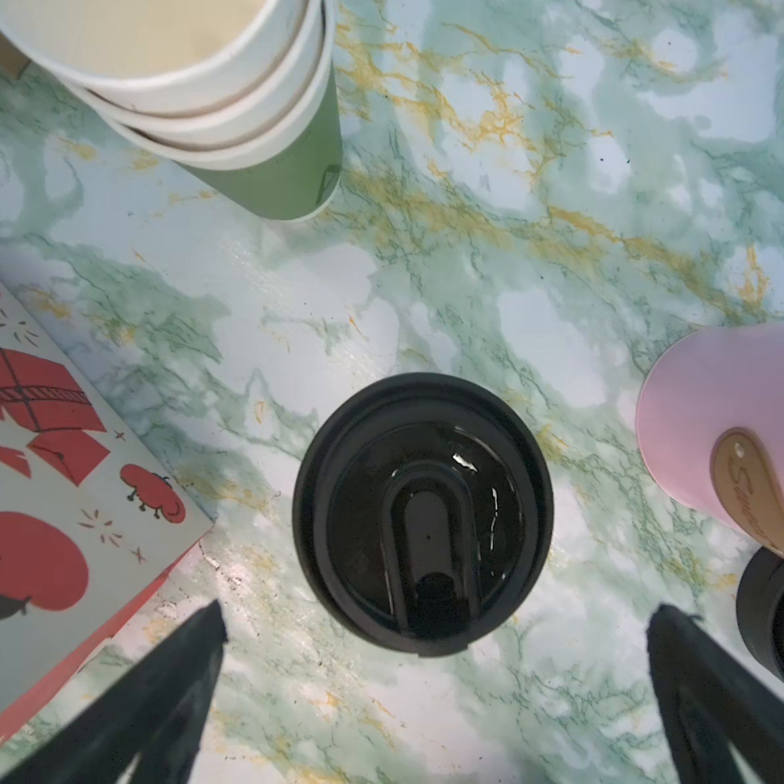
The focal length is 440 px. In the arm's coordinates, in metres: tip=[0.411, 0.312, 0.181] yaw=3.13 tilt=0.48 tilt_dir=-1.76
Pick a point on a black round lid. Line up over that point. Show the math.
Black round lid: at (422, 491)
Going straight down, the gripper lands at: (412, 560)
Offset right in the picture ≈ 0.003 m
Offset up in the picture ≈ 0.020 m
Picture right, in the arm's axes = (cos(yaw), sin(yaw)) = (cos(3.13), sin(3.13)) = (-1.000, 0.012)
Picture up, in the arm's axes = (-sin(yaw), cos(yaw)) = (-0.012, -1.000)
Move = offset right × picture right + offset up × picture up = 0.003 × (-1.000, 0.012) + 0.020 × (-0.012, -1.000) = (-0.003, -0.020) m
Goal = tip + move = (0.411, 0.312) + (-0.003, -0.020) = (0.408, 0.292) m
Length of the move = √((-0.003)² + (-0.020)²) = 0.02022 m
Lined up before moving (within 0.02 m)? 0.02022 ≥ 0.02, so no
